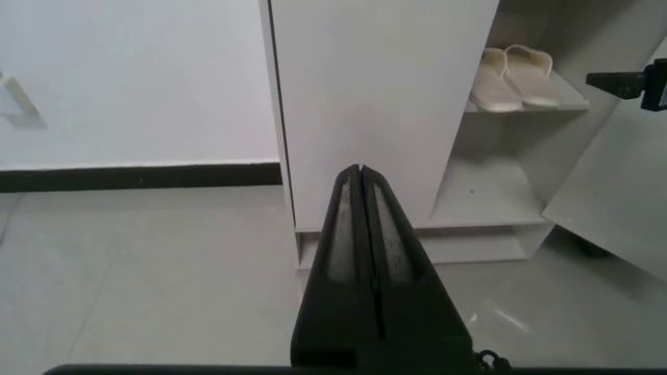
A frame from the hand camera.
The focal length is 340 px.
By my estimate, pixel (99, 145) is seventy-two centimetres from the camera.
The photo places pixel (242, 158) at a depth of seventy-six centimetres.
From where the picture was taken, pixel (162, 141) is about seventy-two centimetres away.
